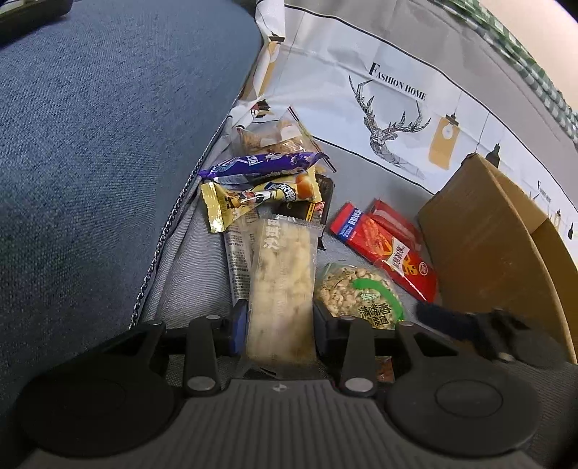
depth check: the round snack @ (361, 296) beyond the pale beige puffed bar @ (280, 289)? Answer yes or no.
yes

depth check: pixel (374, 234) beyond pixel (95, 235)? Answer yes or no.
yes

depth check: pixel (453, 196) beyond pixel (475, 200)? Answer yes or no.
yes

